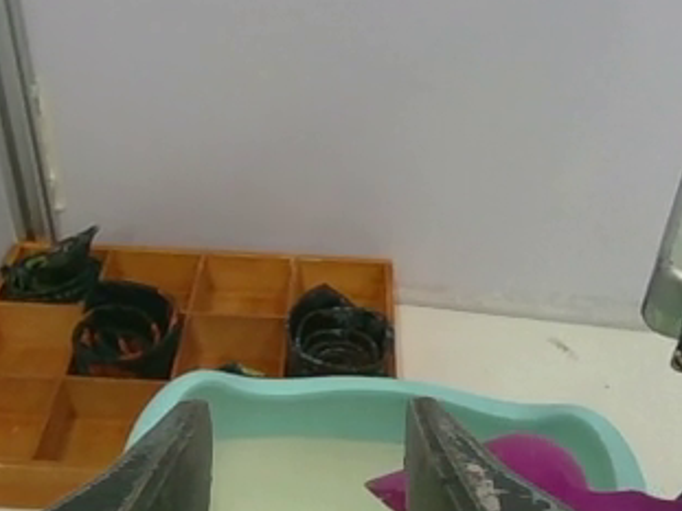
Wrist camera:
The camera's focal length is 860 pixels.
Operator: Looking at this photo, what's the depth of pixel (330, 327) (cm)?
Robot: 69.2
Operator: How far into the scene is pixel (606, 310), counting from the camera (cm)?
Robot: 78.7
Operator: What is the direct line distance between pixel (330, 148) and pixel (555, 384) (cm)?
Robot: 27.8
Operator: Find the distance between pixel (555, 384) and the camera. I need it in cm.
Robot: 72.9
